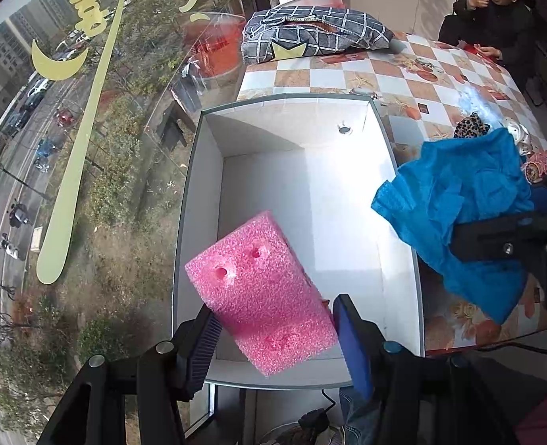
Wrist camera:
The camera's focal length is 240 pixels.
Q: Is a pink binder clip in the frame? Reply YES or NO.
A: NO
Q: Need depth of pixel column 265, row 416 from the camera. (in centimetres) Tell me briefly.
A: The range from the camera to pixel column 265, row 416 is 64.2 cm.
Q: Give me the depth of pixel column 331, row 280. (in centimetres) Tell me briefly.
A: Measured from the camera, pixel column 331, row 280 is 26.7 cm away.
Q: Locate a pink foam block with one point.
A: column 262, row 291
